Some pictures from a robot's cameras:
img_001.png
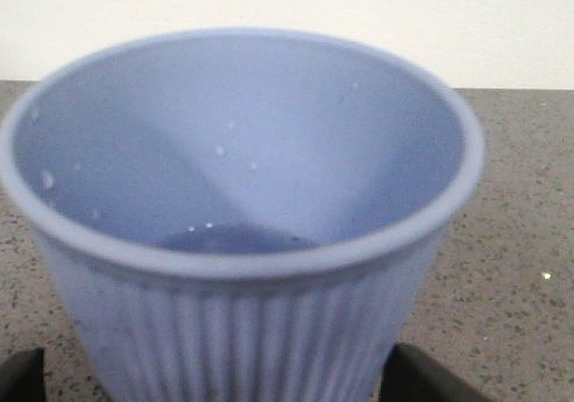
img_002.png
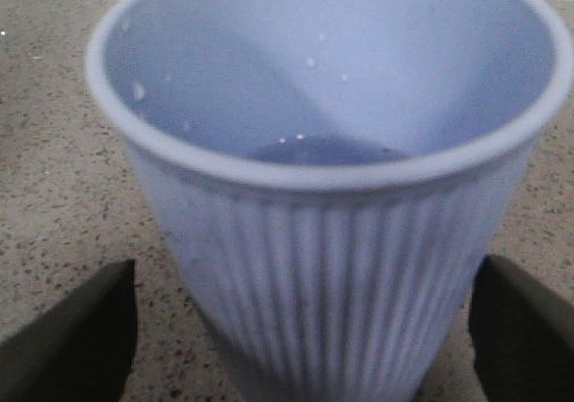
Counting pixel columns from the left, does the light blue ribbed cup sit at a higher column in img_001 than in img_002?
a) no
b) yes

a

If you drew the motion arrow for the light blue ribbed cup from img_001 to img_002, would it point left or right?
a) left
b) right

b

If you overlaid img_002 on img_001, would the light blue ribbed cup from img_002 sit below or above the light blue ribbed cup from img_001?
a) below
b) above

b

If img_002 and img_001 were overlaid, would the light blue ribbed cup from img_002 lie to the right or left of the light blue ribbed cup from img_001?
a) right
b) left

a

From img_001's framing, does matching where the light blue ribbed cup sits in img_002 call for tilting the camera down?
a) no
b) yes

b

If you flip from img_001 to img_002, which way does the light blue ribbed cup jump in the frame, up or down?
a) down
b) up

b

